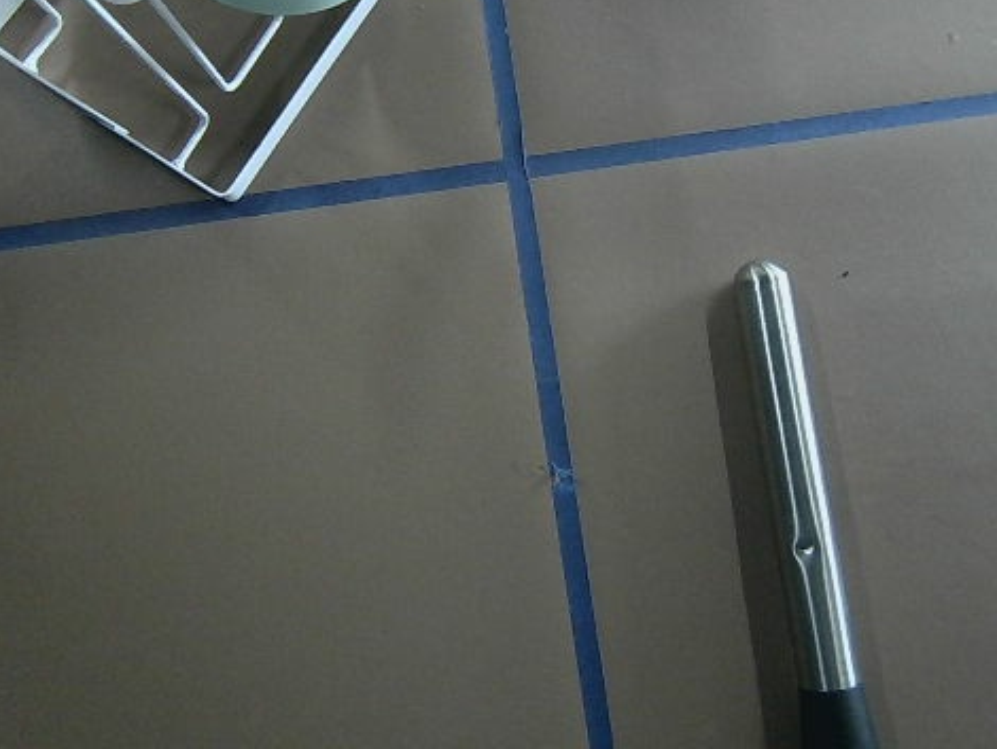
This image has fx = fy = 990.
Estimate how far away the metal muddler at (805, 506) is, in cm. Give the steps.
Real size ≈ 2.3 cm
Edges: (772, 513), (828, 502)
Size in the image = sqrt((828 - 772)^2 + (513 - 502)^2) = 57 px
Depth = focal length * real size / size in the image = 990 * 2.3 / 57 = 39.9 cm
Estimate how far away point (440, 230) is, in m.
0.429
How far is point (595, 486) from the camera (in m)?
0.417
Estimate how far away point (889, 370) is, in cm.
42.9
